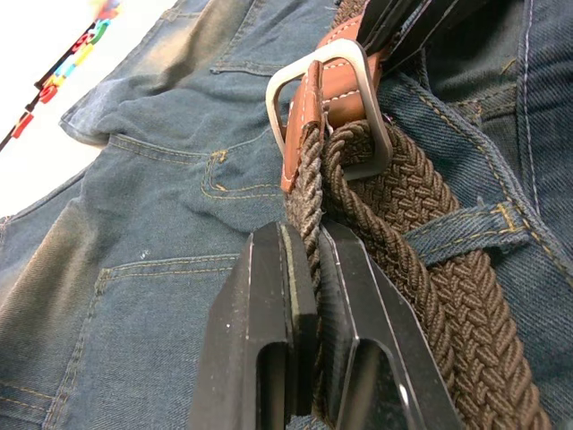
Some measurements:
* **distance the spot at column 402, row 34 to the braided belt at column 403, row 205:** 2.2 inches
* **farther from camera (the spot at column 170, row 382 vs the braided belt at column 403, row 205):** the spot at column 170, row 382
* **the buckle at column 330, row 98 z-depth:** 4.3 inches
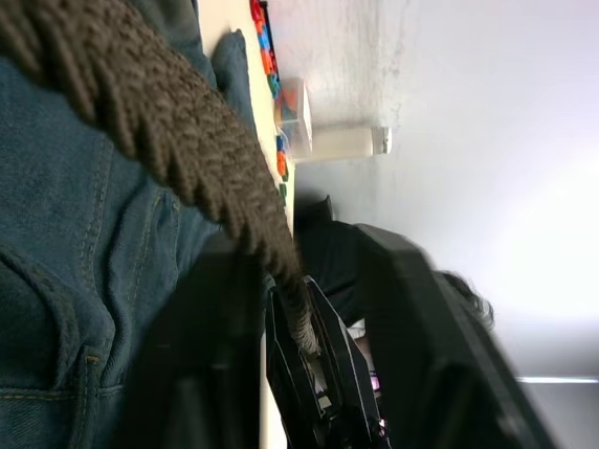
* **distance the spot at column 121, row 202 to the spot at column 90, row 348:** 2.9 inches
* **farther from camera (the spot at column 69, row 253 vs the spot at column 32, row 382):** the spot at column 69, row 253
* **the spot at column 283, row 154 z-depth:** 30.8 inches
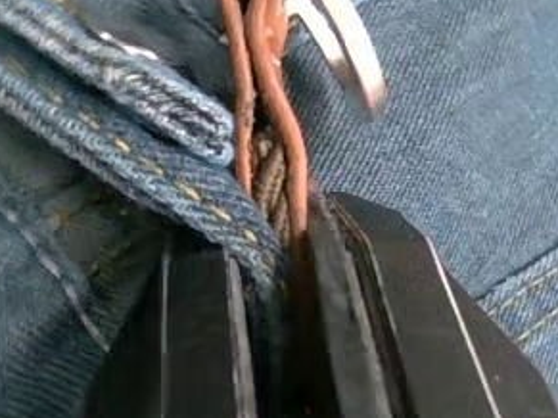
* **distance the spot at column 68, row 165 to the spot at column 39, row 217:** 0.3 inches
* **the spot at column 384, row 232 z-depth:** 3.2 inches
